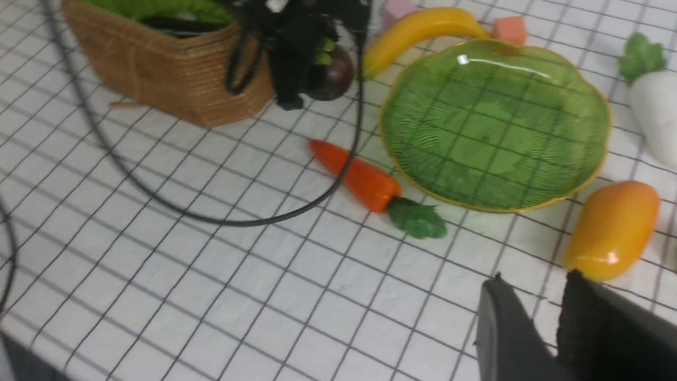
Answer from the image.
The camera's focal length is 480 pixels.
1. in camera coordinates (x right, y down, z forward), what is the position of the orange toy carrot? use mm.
(25, -13, 503)
